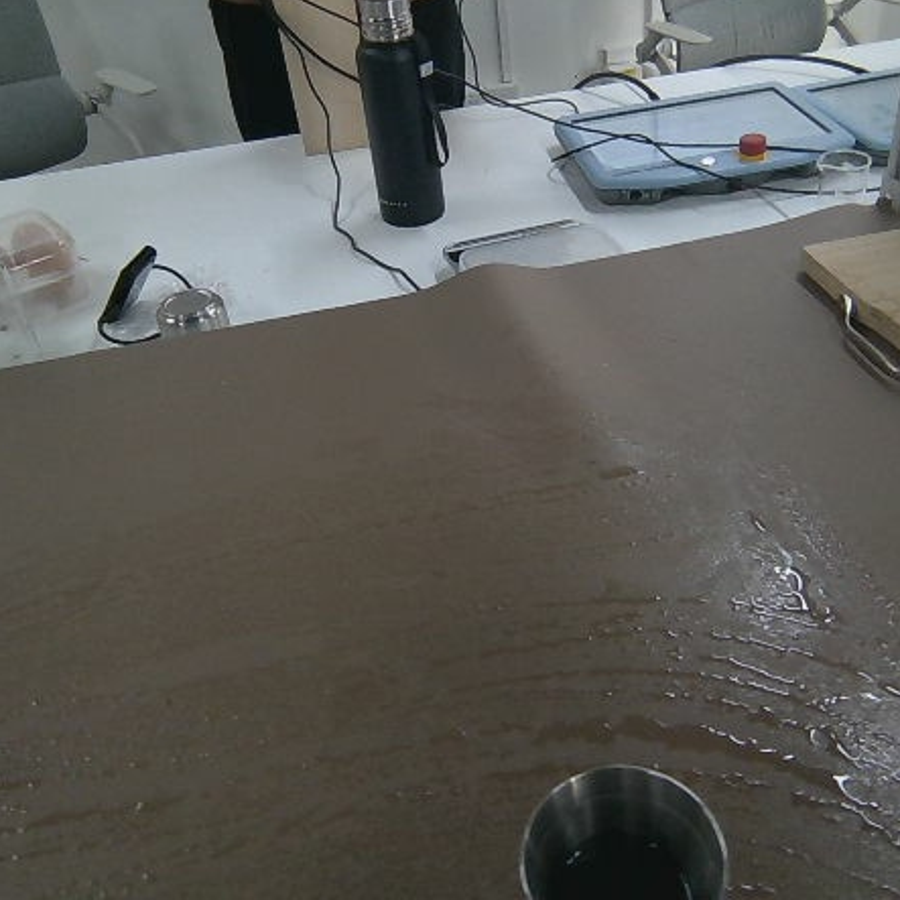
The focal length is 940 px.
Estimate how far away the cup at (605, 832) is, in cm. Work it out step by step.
True size ≈ 4.6 cm
Edges: (525, 832), (720, 832)
Size in pixels = 720 − 525 = 195 px
Distance = focal length × true size ÷ size in pixels = 940 × 4.6 ÷ 195 = 22.2 cm
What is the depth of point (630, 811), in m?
0.239
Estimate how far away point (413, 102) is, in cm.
94.1
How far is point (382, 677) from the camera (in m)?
0.406
